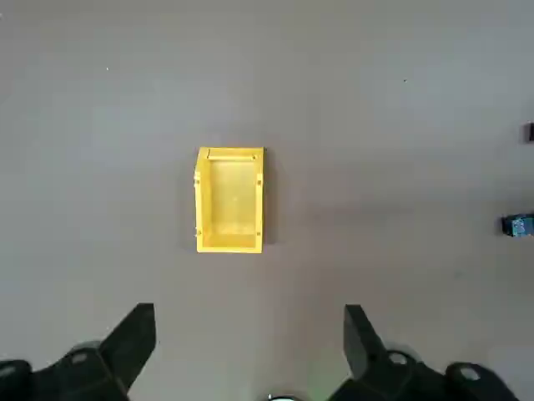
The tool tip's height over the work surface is 473 mm.
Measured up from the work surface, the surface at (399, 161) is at 0 mm.
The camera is 615 mm above the work surface.
